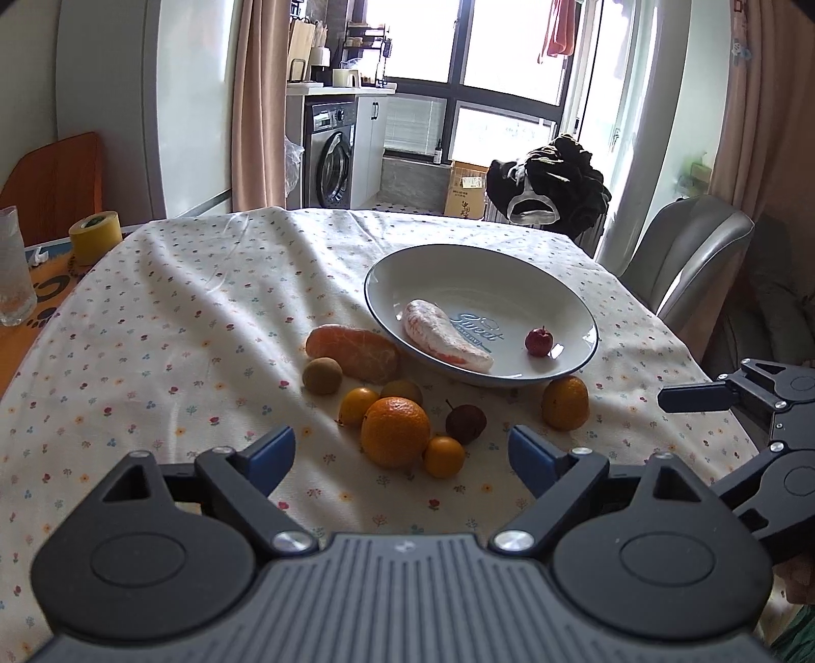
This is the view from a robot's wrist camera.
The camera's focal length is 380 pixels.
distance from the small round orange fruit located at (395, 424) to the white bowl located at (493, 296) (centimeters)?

21.8 centimeters

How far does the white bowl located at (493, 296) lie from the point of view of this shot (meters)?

0.376 meters

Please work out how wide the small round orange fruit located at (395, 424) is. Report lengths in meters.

0.039 meters

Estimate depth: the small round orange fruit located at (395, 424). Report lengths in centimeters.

20.3 centimeters

